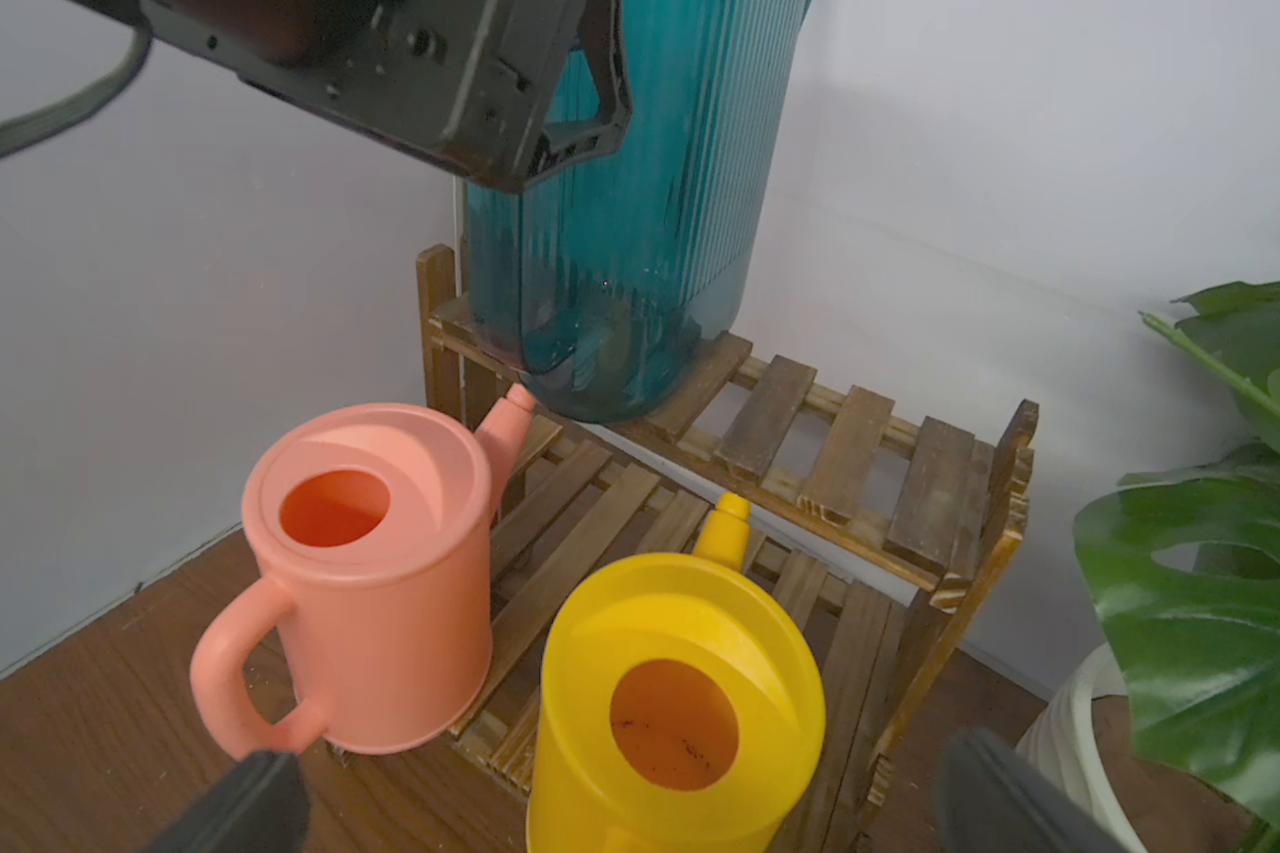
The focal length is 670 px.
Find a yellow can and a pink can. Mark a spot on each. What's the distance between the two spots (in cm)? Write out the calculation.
Yellow can: pixel (647, 850), depth ≈ 18.9 cm
Pink can: pixel (377, 621), depth ≈ 26.4 cm
Gap in the image plane ≈ 10.6 cm
Depth gap = 26.4 - 18.9 = 7.5 cm
Total distance = √(gap in the image plane² + depth gap²) = √(10.6² + 7.5²) = 13.0 cm
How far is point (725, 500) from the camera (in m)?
0.30
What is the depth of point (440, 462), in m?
0.28
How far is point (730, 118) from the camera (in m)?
0.27
